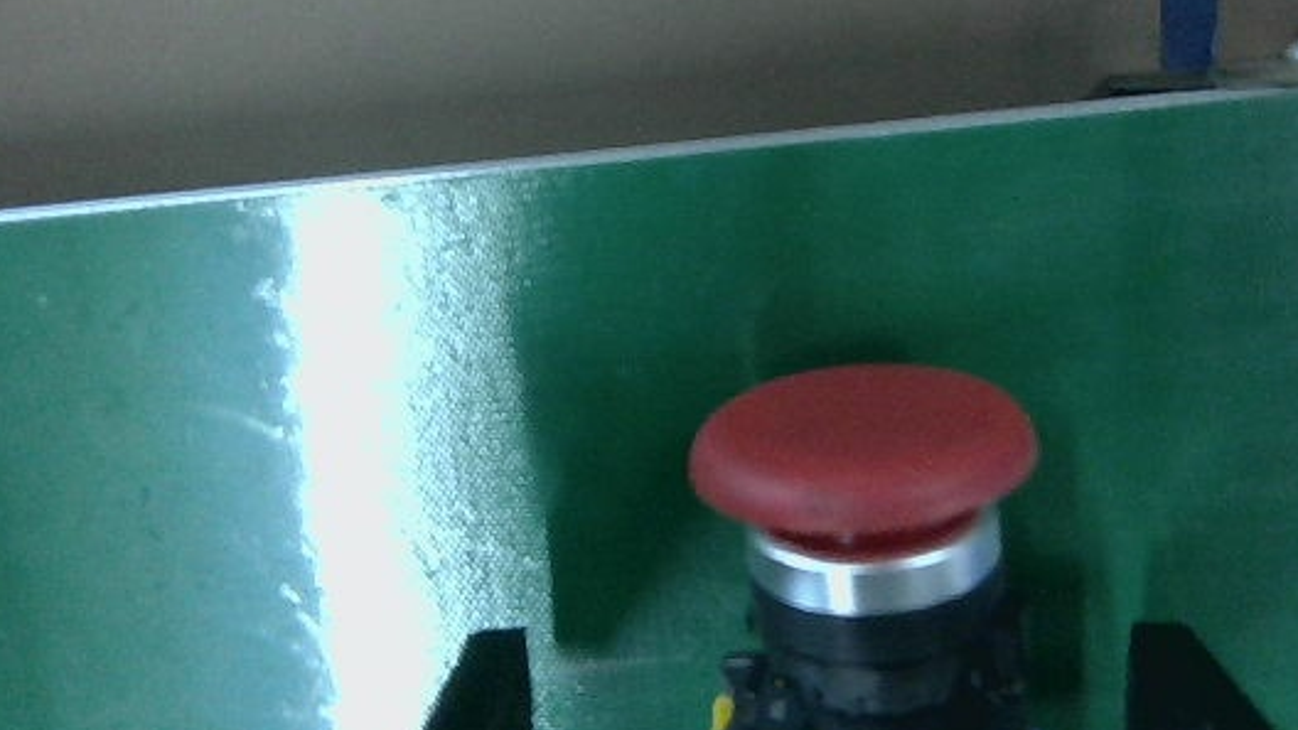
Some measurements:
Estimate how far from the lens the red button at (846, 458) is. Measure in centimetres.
about 13.1 centimetres

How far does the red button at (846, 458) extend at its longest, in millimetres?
about 41 millimetres

